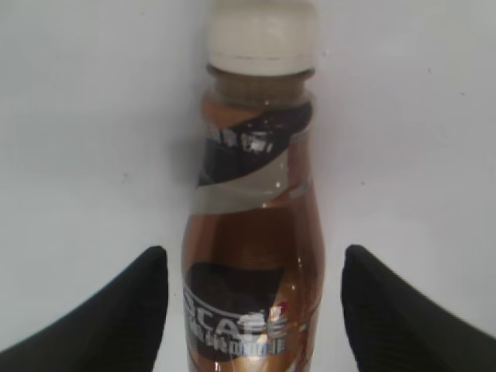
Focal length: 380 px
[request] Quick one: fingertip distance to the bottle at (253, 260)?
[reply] 0.4 cm
